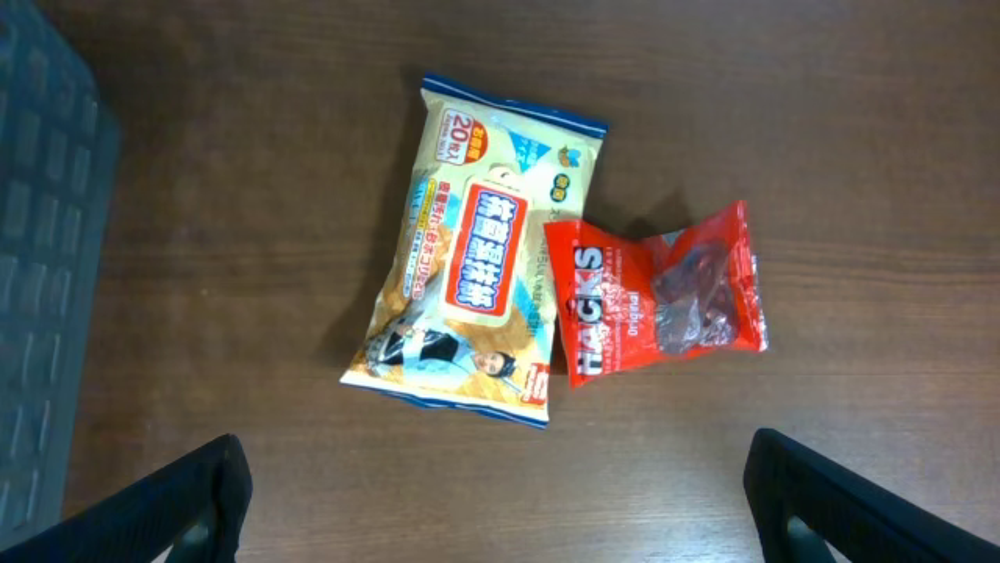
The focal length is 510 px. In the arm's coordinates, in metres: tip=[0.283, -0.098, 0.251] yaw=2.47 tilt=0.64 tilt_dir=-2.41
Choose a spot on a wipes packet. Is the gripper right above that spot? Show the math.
Wipes packet: pixel (457, 351)
Going straight down, the gripper lands at: (452, 397)
Error right in the image ≈ 0.002 m
Error up in the image ≈ 0.030 m
Image right, in the arm's axes = (cos(yaw), sin(yaw)) = (cos(2.47), sin(2.47)) = (-0.783, 0.622)
Image up, in the arm's axes = (-sin(yaw), cos(yaw)) = (-0.622, -0.783)
Move = error right * image right + error up * image up = 0.002 * (-0.783, 0.622) + 0.030 * (-0.622, -0.783) = (-0.020, -0.022) m
Goal = tip + move = (0.283, -0.098) + (-0.020, -0.022) = (0.263, -0.120) m
Length of the move = sqrt((-0.020)^2 + (-0.022)^2) = 0.030 m
Lined up (within 0.02 m)? 0.030 >= 0.02, so no
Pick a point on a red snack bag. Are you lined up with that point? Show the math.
Red snack bag: pixel (658, 297)
Going straight down, the gripper lands at: (452, 397)
Error right in the image ≈ 0.137 m
Error up in the image ≈ 0.067 m
Image right, in the arm's axes = (cos(yaw), sin(yaw)) = (cos(2.47), sin(2.47)) = (-0.783, 0.622)
Image up, in the arm's axes = (-sin(yaw), cos(yaw)) = (-0.622, -0.783)
Move = error right * image right + error up * image up = 0.137 * (-0.783, 0.622) + 0.067 * (-0.622, -0.783) = (-0.149, 0.033) m
Goal = tip + move = (0.283, -0.098) + (-0.149, 0.033) = (0.134, -0.065) m
Length of the move = sqrt((-0.149)^2 + 0.033^2) = 0.153 m
Lined up (within 0.02 m)? 0.153 >= 0.02, so no
